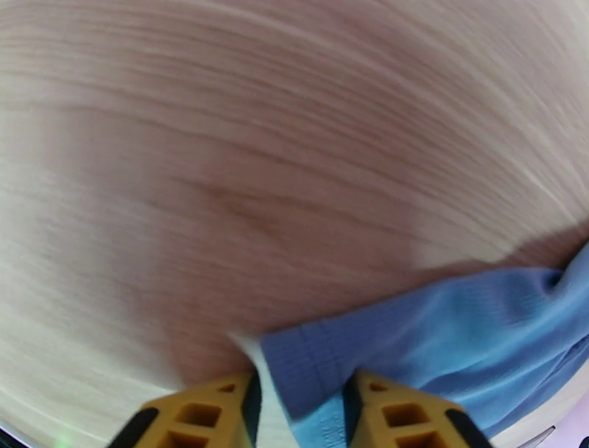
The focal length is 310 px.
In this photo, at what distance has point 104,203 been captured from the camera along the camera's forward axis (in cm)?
5.9

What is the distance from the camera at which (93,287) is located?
67mm

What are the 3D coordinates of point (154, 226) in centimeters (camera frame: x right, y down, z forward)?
(-3.2, -0.1, 6.4)

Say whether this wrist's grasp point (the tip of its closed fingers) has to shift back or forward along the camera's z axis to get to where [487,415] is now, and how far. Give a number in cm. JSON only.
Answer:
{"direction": "forward", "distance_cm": 3.4}

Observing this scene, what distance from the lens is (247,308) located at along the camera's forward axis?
0.249 feet

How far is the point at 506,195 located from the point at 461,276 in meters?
0.028

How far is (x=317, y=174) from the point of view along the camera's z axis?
2.54 inches

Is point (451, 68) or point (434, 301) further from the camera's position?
point (434, 301)

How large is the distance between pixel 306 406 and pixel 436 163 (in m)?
0.076

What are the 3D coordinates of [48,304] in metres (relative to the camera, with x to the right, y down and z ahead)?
(-0.076, 0.022, 0.067)

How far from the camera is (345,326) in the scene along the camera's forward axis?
8.0cm

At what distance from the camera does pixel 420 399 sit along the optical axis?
0.218ft

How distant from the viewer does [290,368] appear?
0.258 feet

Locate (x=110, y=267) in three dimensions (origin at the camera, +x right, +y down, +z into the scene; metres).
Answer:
(-0.046, 0.009, 0.066)

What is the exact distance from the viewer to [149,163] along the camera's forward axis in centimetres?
5.8

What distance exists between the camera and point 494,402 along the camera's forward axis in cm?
12.1

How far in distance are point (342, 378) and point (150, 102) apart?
8.5 centimetres

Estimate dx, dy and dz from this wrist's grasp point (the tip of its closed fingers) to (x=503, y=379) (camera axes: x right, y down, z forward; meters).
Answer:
(0.095, 0.022, 0.017)

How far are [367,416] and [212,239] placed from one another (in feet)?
0.182

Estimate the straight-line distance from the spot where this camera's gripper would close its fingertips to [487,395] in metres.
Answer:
0.102

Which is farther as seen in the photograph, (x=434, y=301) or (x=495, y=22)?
(x=434, y=301)

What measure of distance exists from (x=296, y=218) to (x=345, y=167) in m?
0.015

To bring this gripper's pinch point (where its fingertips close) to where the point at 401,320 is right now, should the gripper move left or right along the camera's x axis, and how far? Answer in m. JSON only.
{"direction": "right", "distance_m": 0.027}

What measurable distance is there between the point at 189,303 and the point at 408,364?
68 mm

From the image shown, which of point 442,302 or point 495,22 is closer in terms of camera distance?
point 495,22
